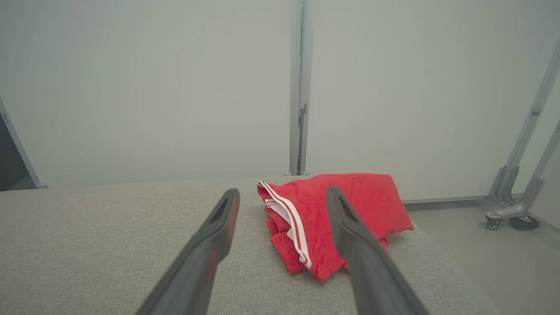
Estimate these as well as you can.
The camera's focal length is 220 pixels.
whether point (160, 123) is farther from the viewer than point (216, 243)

yes

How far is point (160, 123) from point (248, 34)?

36.4 centimetres

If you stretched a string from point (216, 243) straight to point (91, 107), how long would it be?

76.0 centimetres

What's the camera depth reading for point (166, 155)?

69.1 centimetres

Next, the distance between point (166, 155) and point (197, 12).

42.6 centimetres

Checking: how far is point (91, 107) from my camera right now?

60.8 centimetres

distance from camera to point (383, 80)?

62.5 centimetres

